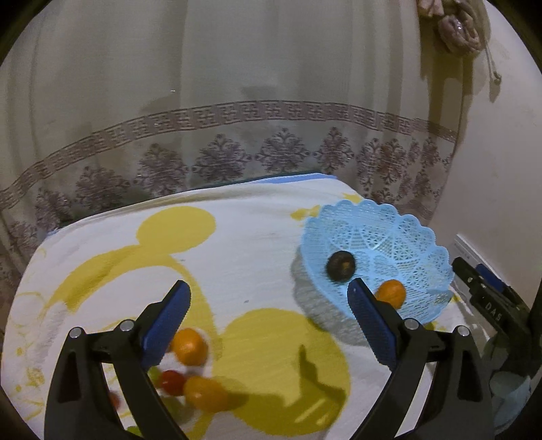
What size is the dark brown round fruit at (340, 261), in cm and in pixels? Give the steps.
Actual size: about 4.0 cm
Opposite edges: (340, 250), (340, 282)
Size in pixels = 282 - 250 = 32 px
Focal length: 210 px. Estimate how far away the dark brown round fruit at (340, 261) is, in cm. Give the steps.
Depth = focal length * actual size / size in pixels = 210 * 4.0 / 32 = 26.2 cm
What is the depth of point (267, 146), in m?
0.492
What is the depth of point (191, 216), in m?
0.373
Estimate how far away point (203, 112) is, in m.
0.381
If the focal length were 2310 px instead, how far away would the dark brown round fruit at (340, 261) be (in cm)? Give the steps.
Depth = focal length * actual size / size in pixels = 2310 * 4.0 / 32 = 288.8 cm
